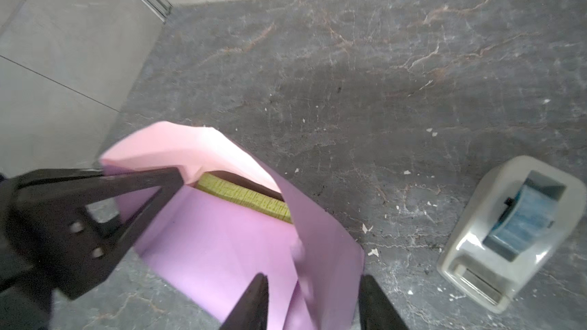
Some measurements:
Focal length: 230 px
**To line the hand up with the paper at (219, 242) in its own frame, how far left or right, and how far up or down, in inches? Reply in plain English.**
The sideways and vertical offset from the gripper's axis to the paper at (219, 242) is 2.4 inches left and 1.3 inches down.

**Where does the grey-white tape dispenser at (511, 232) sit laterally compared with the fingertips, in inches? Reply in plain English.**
The left/right gap between the gripper fingers and the grey-white tape dispenser at (511, 232) measures 5.8 inches right.

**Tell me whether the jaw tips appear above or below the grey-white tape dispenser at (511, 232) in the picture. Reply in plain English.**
The jaw tips appear below the grey-white tape dispenser at (511, 232) in the picture.

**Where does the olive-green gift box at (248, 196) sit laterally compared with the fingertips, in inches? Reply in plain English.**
The left/right gap between the gripper fingers and the olive-green gift box at (248, 196) measures 1.9 inches left.

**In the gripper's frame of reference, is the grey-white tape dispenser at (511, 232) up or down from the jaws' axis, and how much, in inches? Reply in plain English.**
The TCP, moving up or down in gripper coordinates to center on the grey-white tape dispenser at (511, 232), needs to go 1.4 inches down.

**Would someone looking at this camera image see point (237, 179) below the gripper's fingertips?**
No.

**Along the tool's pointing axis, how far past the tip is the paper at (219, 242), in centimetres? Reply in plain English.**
Ignoring sideways offset, the paper at (219, 242) is ahead of the fingertips along the tool axis by 5.2 centimetres.

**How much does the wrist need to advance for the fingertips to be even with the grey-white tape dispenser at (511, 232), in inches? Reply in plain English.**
Along the tool axis, the grey-white tape dispenser at (511, 232) sits beyond the tool tip by 2.5 inches.

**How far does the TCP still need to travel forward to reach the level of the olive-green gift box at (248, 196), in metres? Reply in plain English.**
The forward distance from the fingertips along the gripper's axis to the olive-green gift box at (248, 196) is 0.079 metres.

